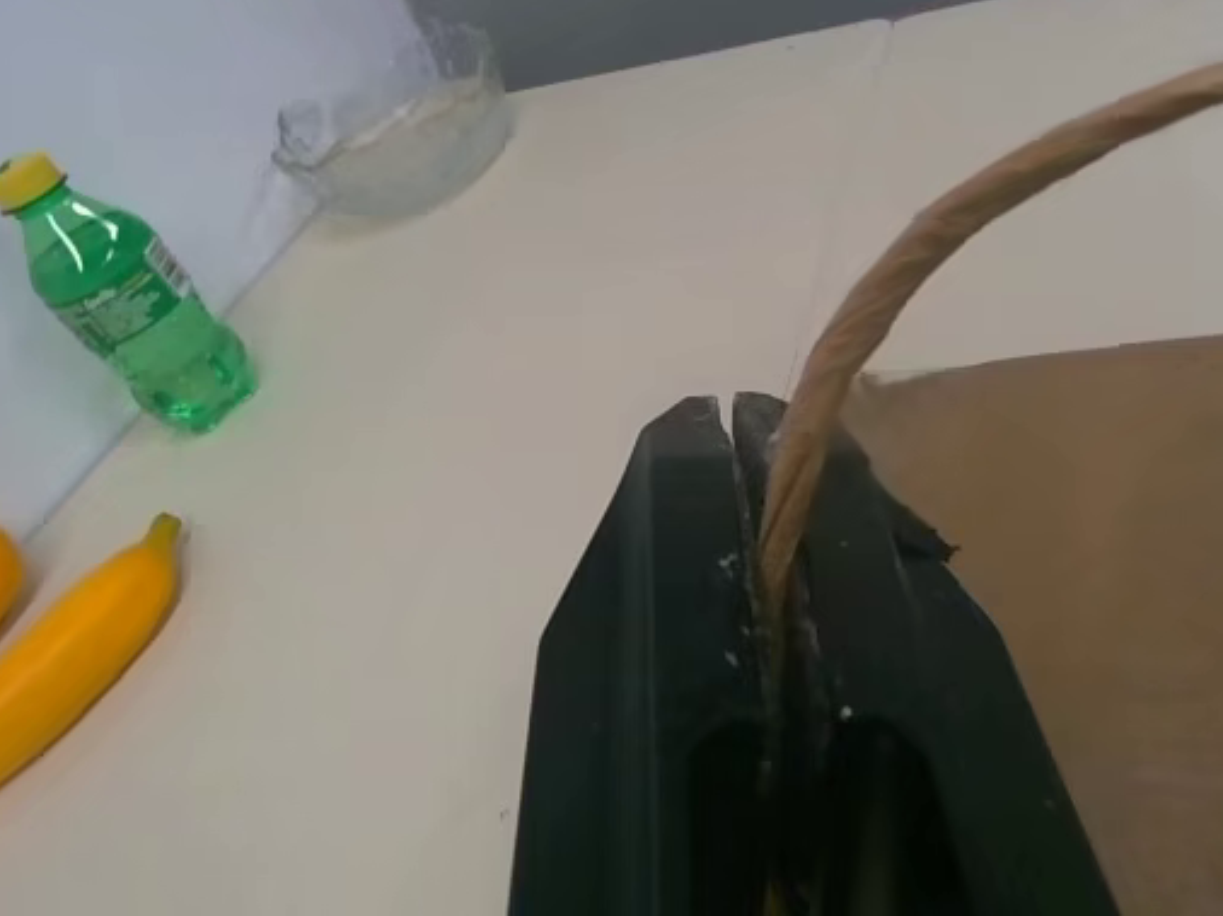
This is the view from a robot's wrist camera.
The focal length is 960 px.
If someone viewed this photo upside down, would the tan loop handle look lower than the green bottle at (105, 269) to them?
no

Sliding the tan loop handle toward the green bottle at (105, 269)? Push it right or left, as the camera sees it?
left

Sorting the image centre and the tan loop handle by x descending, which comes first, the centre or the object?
the object

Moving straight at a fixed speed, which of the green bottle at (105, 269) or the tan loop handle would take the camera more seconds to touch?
the green bottle

